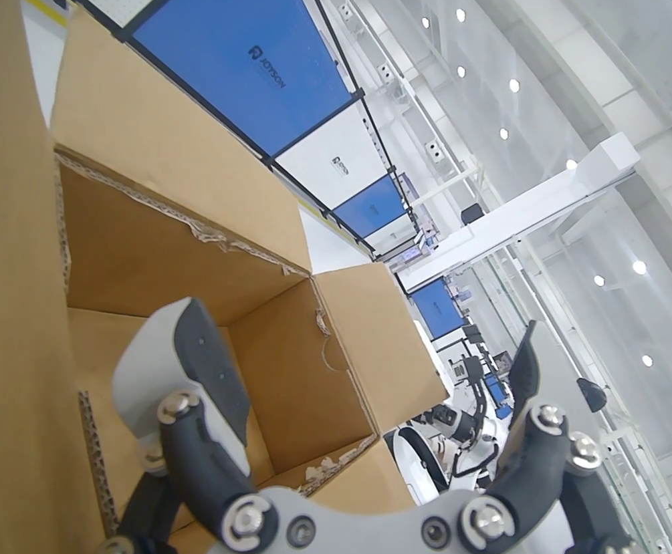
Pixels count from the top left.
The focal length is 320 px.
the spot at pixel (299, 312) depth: 0.45 m
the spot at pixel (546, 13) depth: 4.42 m
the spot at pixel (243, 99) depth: 2.54 m
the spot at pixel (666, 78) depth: 3.59 m
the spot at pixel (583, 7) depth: 4.21 m
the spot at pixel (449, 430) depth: 0.49 m
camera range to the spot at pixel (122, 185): 0.23 m
